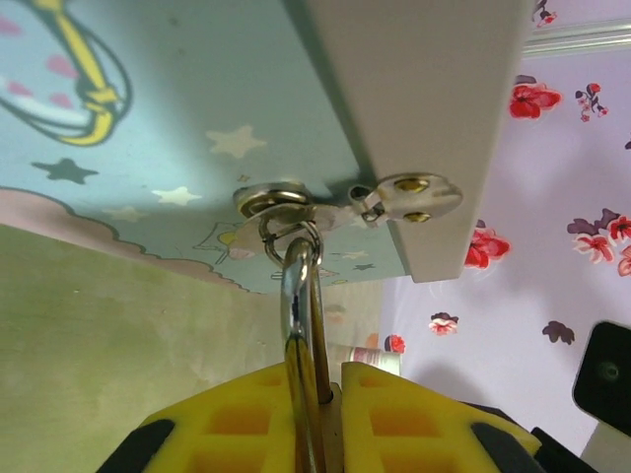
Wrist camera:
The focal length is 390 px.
### Depth of pixel (525, 114) from the viewer? A rough figure will do. Answer in a sentence.
It's roughly 67 cm from the lens.

### Guess how far pixel (364, 315) is from the lens. A rough figure will do. Tell me briefly.
Roughly 48 cm from the viewpoint.

### Need depth of pixel (232, 301) from the camera. A rough figure will do. Tell me briefly.
18 cm.

### Depth reading at pixel (215, 370)? A rough figure will do. Answer in a sentence.
Pixel (215, 370) sits about 16 cm away.

### What's the length of the vector from pixel (233, 306) to pixel (364, 315)? A rough figure will do. Tell me briefly.
Roughly 32 cm in a straight line.

